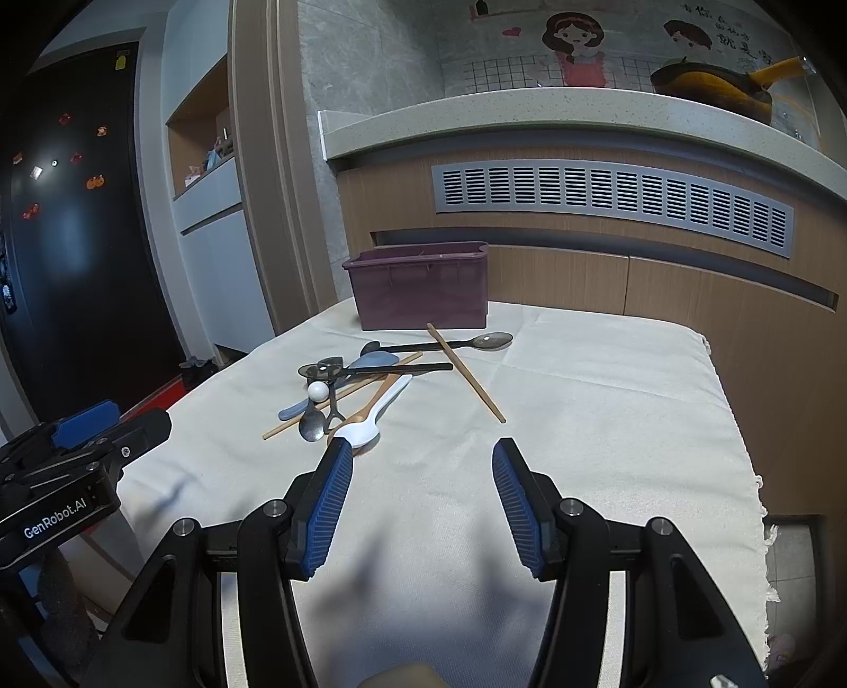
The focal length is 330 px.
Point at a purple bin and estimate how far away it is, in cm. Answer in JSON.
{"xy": [404, 287], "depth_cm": 41.5}
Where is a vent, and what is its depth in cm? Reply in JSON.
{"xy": [583, 187], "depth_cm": 35.8}
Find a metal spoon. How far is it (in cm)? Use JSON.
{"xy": [313, 421], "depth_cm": 29.1}
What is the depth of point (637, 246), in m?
0.365
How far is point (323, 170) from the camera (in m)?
0.497
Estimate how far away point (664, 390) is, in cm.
26.2
